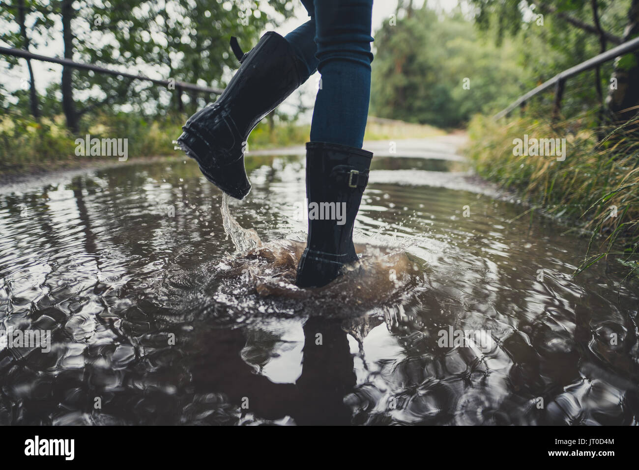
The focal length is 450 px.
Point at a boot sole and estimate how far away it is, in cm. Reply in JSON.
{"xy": [223, 171], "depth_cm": 99.2}
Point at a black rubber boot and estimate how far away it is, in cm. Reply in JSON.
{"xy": [242, 112], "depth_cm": 97.1}
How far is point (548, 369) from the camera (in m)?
0.718
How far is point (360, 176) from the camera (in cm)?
89.4
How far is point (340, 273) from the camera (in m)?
0.914
